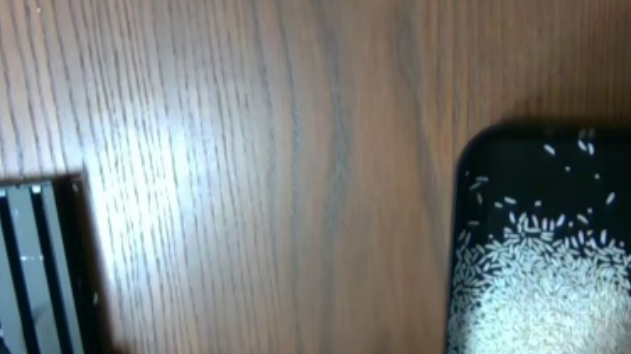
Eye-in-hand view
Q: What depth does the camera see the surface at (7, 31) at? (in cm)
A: about 30.8 cm
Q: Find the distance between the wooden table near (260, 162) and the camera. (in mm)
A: about 305 mm
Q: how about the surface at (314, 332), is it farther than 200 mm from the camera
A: yep
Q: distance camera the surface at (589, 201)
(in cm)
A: about 28.9 cm
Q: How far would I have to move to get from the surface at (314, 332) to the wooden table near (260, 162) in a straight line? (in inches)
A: about 4.1 in
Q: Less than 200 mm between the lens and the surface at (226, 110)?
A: nope
